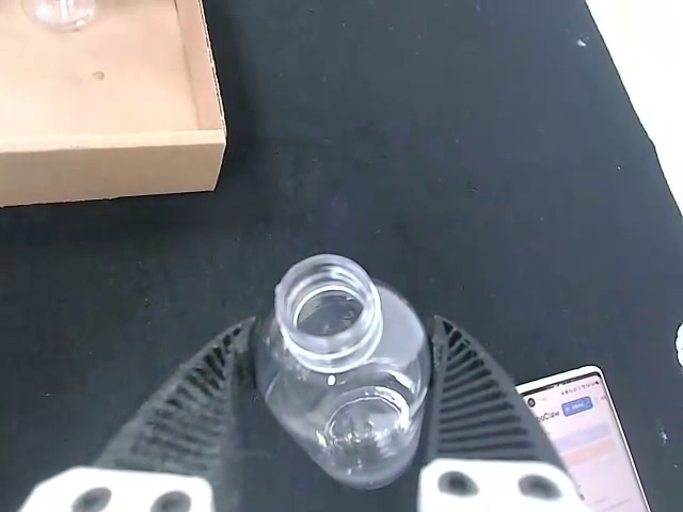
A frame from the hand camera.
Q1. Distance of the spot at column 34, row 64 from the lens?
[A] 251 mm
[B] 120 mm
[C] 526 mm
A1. [A] 251 mm

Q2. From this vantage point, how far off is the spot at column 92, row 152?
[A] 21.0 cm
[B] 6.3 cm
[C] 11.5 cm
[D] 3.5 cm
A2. [A] 21.0 cm

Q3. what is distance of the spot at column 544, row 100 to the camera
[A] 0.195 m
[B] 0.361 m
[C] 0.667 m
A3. [B] 0.361 m

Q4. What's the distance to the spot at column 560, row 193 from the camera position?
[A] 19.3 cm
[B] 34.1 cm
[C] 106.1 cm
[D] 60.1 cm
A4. [B] 34.1 cm

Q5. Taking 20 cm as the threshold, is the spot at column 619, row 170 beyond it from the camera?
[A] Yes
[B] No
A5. [A] Yes

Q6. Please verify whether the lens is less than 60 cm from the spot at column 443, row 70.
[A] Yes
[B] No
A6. [A] Yes

